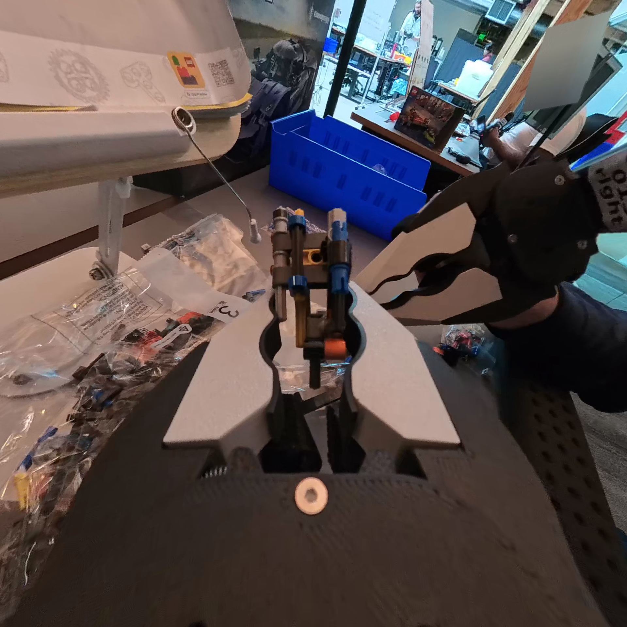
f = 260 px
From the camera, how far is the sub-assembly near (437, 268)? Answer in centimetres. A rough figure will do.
~18 centimetres

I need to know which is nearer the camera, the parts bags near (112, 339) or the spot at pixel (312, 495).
The spot at pixel (312, 495)

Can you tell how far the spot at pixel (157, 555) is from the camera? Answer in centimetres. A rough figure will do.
~4 centimetres

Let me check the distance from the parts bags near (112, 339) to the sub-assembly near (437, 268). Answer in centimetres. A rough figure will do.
~26 centimetres

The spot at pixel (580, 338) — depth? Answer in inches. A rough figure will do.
~11 inches

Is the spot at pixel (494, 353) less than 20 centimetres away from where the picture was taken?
Nope

